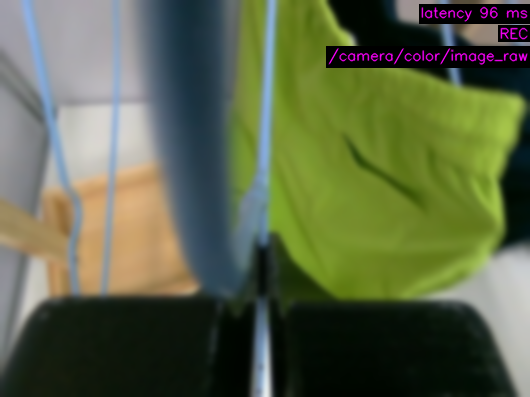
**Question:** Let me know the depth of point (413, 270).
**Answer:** Its depth is about 268 mm.

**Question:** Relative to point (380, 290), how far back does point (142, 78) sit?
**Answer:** About 294 mm.

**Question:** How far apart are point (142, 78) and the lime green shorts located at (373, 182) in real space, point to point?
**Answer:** Roughly 517 mm in a straight line.

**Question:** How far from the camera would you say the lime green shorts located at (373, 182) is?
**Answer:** 303 mm or so.

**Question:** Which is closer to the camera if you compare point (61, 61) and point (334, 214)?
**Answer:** That would be point (334, 214).

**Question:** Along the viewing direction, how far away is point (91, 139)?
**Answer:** It's roughly 642 mm from the lens.

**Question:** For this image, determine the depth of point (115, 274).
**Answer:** Depth: 528 mm.

